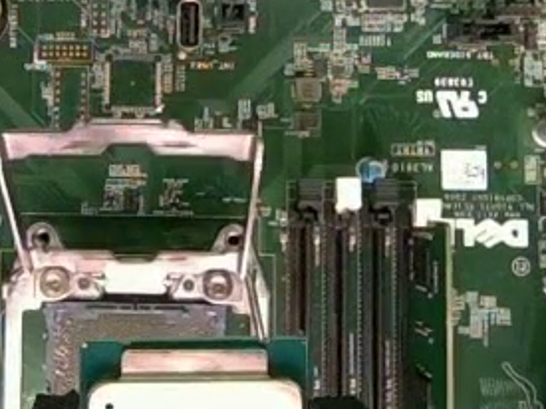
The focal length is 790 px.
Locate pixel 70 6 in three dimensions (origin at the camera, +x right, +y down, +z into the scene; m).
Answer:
(-0.060, -0.058, 0.223)

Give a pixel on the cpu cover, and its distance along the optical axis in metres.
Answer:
[132,143], 0.226 metres

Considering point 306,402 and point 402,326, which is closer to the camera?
point 306,402

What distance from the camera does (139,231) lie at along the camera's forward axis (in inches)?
8.95

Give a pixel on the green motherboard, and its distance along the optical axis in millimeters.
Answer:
(110, 28), 224 millimeters

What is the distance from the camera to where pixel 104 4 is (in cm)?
22.4

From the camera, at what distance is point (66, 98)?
224 millimetres

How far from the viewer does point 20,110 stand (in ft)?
0.728

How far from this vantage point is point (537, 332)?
9.52 inches

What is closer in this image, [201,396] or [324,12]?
[201,396]

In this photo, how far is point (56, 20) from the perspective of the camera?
222mm

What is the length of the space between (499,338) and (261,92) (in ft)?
0.320

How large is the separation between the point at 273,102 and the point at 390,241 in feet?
0.168

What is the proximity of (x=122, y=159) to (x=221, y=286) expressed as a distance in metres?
0.046

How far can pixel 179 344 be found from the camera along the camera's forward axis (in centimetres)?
15.5

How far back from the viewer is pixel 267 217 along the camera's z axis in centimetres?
23.2

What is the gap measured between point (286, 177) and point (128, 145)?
4.7cm

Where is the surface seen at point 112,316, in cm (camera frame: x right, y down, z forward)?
(-4.6, 3.2, 22.3)

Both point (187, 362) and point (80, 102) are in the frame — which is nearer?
point (187, 362)
